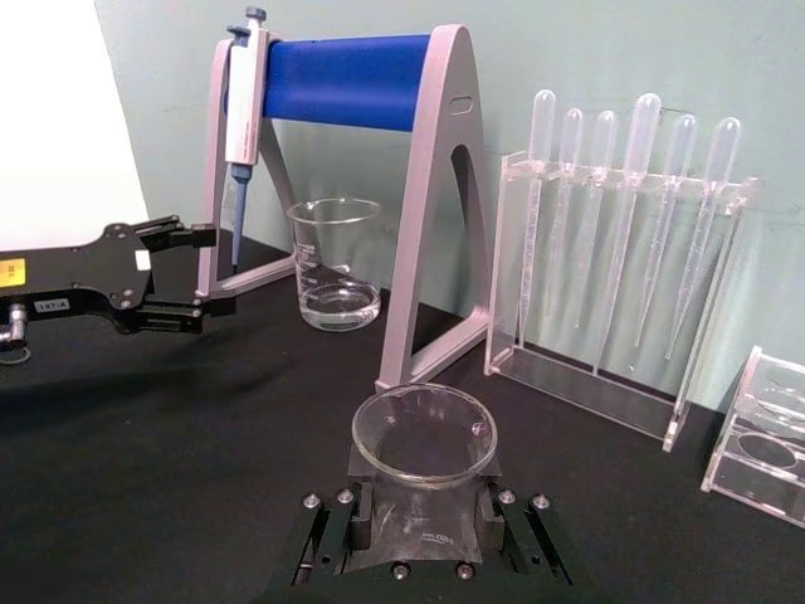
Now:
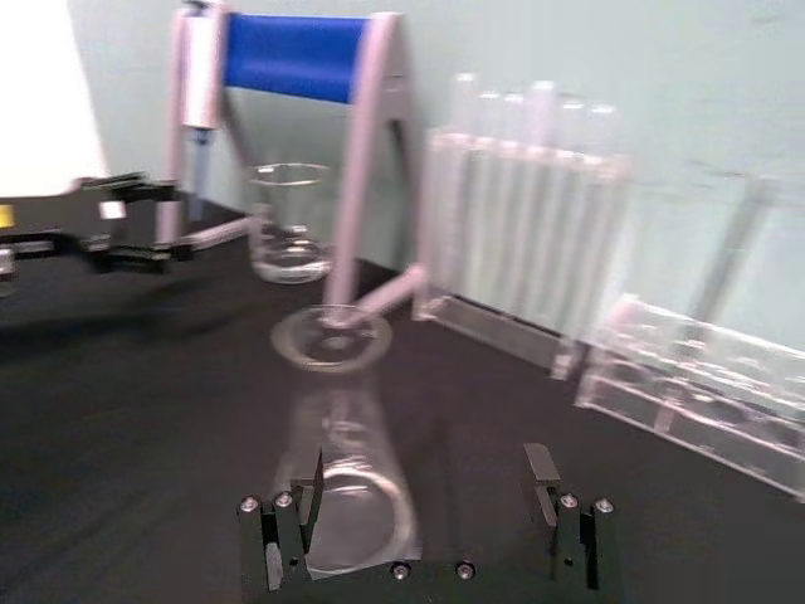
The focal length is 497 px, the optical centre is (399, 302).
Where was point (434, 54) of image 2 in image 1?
[500, 72]
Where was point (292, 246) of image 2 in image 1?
[339, 288]
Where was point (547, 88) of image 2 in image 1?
[649, 103]
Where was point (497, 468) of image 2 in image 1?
[611, 582]
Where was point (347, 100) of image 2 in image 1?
[409, 126]
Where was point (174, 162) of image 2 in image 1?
[212, 202]
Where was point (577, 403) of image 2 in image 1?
[699, 486]
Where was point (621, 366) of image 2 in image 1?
[752, 439]
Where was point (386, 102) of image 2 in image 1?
[451, 128]
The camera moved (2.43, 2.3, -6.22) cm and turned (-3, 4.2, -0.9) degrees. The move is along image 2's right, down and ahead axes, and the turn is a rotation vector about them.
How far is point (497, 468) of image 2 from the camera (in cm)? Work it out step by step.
Same point in image 1: (611, 582)
Lens distortion: small
With the camera's turn undone = (611, 582) rotated by (3, -4.2, 0.9) degrees = (560, 545)
Parallax in y = 545 - 468 = 77 px
Pixels from centre = 545 - 302 = 243 px
Depth = (focal length * move down - pixels from centre * move ahead) / parallax = (497 * 2.3 - 243 * (-6.22)) / 77 = (1143.1 - (-1511.46)) / 77 = 2654.56 / 77 = 34.5 cm
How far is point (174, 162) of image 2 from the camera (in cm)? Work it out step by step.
Same point in image 1: (212, 202)
Lens distortion: small
With the camera's turn undone = (212, 202) rotated by (3, -4.2, 0.9) degrees = (168, 168)
Parallax in x = 168 - 174 = -6 px, too small to triangulate
Depth by eye ≈ 55.4 cm
